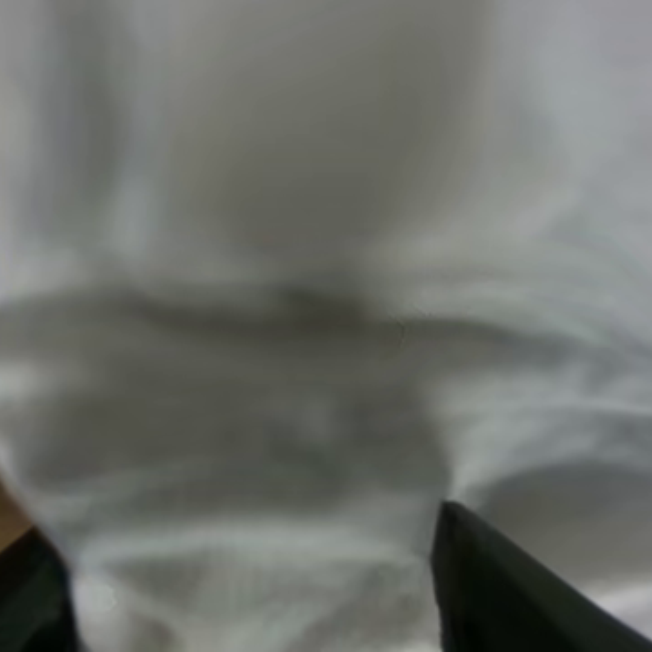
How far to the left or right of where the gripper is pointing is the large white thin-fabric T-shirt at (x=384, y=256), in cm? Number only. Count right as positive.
+1.6

